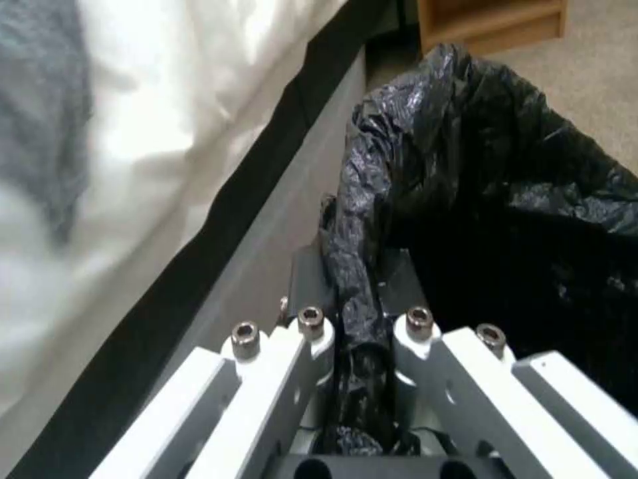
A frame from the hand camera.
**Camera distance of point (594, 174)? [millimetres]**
161 mm

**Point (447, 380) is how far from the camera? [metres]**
0.080 m

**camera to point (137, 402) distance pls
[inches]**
12.7 in

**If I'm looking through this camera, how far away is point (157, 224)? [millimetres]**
273 mm

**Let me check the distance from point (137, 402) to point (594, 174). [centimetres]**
38.5 cm

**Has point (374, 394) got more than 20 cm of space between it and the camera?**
No

